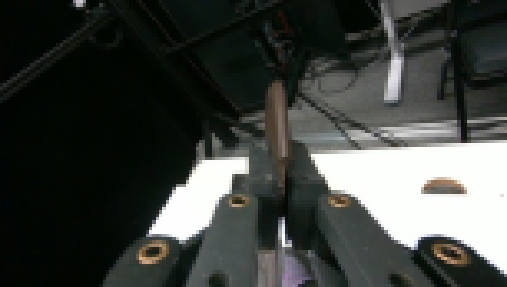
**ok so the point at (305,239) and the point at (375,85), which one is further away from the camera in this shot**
Probably the point at (375,85).

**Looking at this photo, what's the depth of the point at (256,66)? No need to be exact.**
I'd estimate 1.6m.

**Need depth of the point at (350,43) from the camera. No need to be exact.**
The depth is 1.9m.

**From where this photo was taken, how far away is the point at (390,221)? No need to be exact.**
Close to 0.3m.

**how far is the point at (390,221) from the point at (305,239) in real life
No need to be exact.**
I'd say 0.3m.

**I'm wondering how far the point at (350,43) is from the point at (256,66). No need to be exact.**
~0.8m

